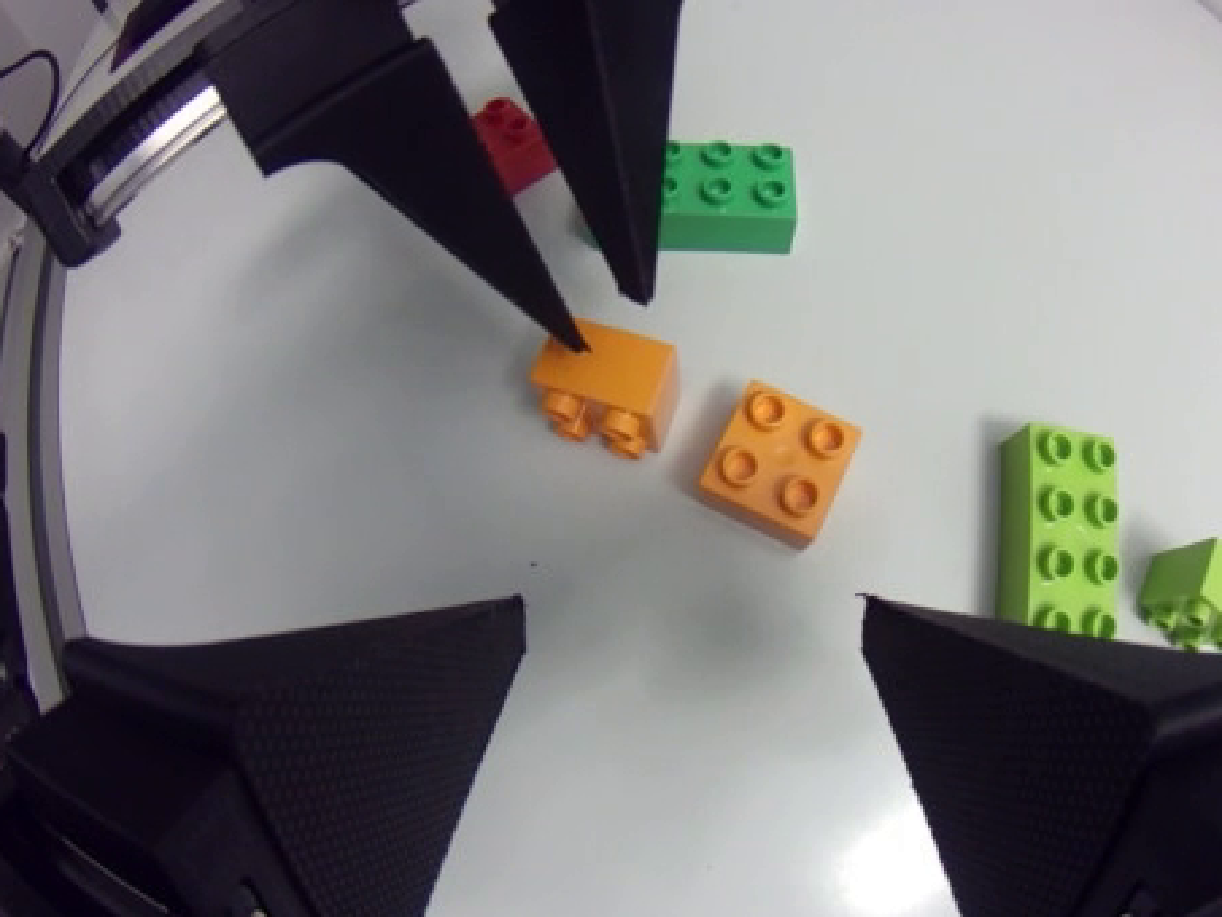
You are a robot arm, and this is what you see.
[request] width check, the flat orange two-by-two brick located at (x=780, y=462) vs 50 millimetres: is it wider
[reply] No.
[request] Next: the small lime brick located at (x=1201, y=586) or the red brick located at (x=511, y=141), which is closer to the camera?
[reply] small lime brick
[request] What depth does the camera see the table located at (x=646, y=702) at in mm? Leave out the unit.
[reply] 150
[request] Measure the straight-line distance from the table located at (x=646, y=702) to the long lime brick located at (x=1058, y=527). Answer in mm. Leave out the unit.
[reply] 119
